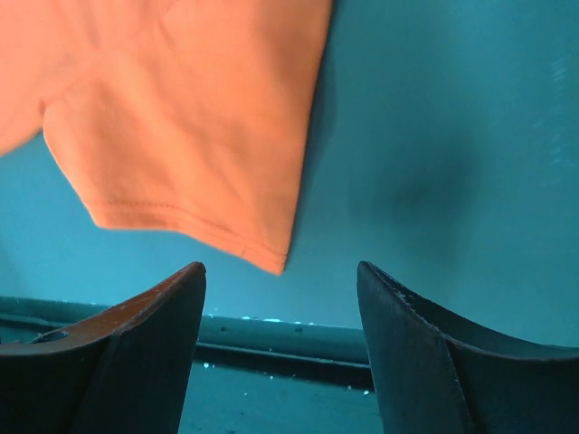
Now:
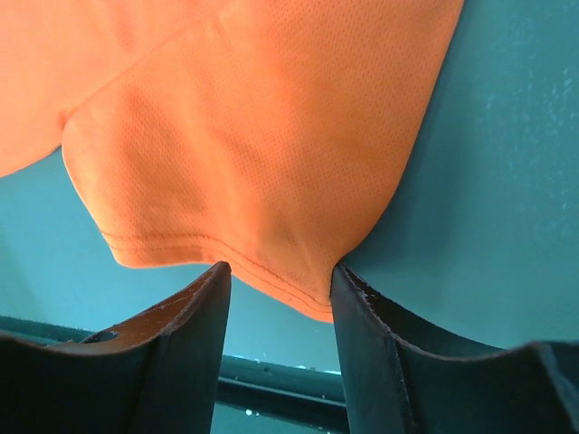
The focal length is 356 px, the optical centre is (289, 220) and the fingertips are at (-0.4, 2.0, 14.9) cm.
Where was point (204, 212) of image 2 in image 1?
[165, 184]
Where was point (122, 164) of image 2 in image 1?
[96, 142]
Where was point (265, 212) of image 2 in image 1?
[215, 179]
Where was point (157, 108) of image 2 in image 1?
[121, 96]
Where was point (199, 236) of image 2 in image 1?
[164, 205]
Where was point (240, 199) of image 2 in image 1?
[194, 170]
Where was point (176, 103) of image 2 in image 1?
[136, 92]
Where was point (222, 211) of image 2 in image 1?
[180, 182]
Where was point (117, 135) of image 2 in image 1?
[90, 118]
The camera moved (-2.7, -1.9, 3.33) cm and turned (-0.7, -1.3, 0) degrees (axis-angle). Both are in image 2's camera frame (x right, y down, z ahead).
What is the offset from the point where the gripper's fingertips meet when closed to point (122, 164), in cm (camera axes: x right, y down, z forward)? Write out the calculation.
Match in image 1: (96, 142)
Lens distortion: small
With the camera's turn undone = (96, 142) rotated by (0.7, 1.3, 0) degrees = (106, 138)
Parallax in y = 138 - 164 = -26 px
Pixels from centre = 138 - 220 = -82 px
Depth = (focal length × move down - pixels from centre × move ahead) / parallax = (356 × (-1.9) - (-82) × 3.33) / (-26) = (-676.4 - (-273.06)) / (-26) = -403.34 / (-26) = 15.5 cm
Right of the camera = (x - centre x) × depth / focal length = (122 - 289) × 15.5 / 356 = -7.3 cm
Down from the camera = (y - centre y) × depth / focal length = (164 - 220) × 15.5 / 356 = -2.4 cm
Offset = (right, down, depth) - fingertips = (-7.3, -2.4, 15.5) - (-0.4, 2.0, 14.9) = (-6.9, -4.4, 0.6) cm
Between the fingers? no
